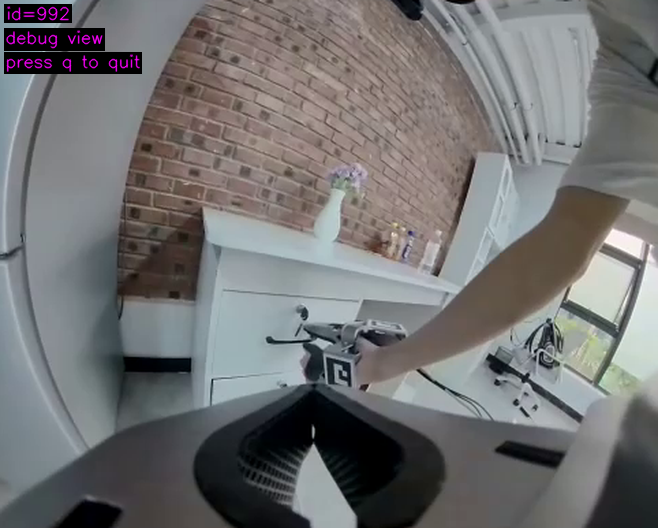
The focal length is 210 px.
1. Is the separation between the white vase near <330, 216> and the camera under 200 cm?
Yes
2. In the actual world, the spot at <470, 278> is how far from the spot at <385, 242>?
100.8 cm
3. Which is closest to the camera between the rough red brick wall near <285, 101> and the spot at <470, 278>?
The rough red brick wall near <285, 101>
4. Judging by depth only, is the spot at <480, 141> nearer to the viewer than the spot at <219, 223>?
No
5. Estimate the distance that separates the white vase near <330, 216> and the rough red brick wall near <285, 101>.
51.2 cm
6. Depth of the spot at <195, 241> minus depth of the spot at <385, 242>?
-45.1 cm
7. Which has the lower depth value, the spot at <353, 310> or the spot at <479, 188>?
The spot at <353, 310>
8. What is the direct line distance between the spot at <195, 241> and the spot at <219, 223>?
47.8 cm
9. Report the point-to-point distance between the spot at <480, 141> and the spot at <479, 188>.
64.0 cm
